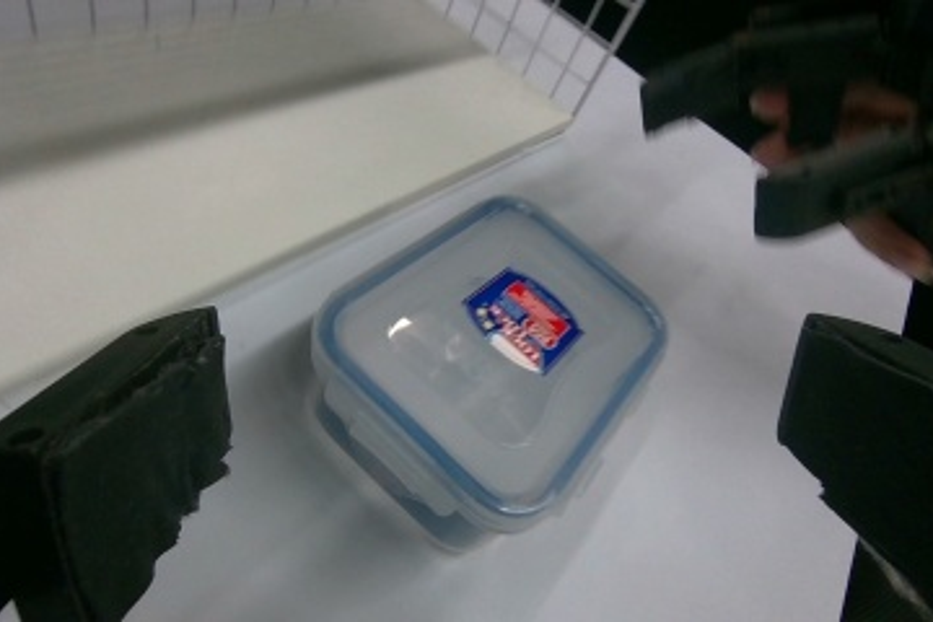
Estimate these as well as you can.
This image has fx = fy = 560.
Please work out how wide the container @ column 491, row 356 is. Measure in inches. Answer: Approximately 3.7 inches.
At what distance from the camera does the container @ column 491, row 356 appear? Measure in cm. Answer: Roughly 17.9 centimeters from the viewpoint.
